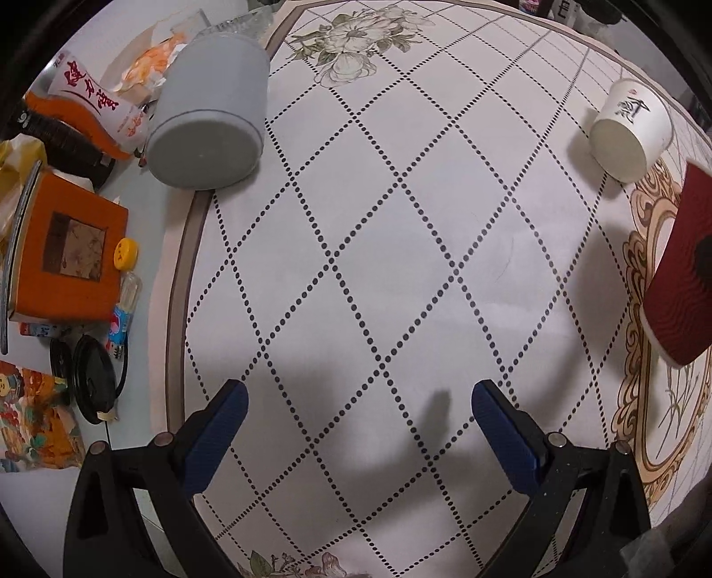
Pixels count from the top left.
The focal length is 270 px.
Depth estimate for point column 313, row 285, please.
About 151 millimetres.

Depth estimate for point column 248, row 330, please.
About 155 millimetres.

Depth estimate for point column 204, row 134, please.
About 111 millimetres.

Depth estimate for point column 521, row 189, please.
About 138 millimetres.

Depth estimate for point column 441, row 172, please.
About 147 millimetres.

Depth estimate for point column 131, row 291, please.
About 180 millimetres.

